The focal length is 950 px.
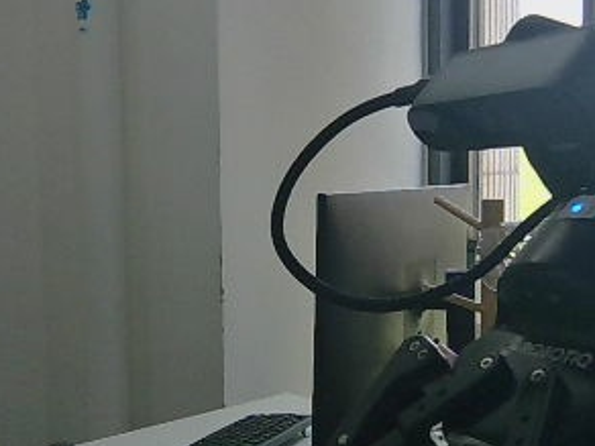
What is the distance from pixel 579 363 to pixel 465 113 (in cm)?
8.6

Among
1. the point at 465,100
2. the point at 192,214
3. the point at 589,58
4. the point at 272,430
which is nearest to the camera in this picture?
the point at 589,58

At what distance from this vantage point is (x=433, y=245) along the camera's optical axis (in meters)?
1.341

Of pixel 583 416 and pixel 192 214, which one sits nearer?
pixel 583 416

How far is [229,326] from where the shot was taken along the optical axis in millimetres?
2591

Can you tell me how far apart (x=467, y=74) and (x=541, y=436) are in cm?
11.5

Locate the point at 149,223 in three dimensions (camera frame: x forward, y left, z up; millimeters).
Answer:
(2701, 416, -1)

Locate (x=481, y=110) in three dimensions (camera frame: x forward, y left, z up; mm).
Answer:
(288, -56, 34)

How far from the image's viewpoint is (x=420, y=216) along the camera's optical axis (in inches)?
51.40

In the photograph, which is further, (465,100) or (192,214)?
(192,214)

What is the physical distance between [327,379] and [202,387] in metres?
1.585

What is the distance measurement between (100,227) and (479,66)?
8.180ft

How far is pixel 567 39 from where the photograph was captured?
27.9cm

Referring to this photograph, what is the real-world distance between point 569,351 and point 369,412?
75mm

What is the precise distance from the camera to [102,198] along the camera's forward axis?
2710mm

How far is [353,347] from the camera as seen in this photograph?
1147mm

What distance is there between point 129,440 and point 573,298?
1458 millimetres

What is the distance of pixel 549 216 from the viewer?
1.077ft

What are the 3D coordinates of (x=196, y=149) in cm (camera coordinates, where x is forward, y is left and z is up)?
(257.8, 27.1, 19.7)

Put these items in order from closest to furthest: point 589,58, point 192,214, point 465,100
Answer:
point 589,58 < point 465,100 < point 192,214

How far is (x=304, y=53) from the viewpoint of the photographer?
2773mm

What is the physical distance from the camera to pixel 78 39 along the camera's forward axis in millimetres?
2677

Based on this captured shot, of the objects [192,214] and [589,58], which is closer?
[589,58]
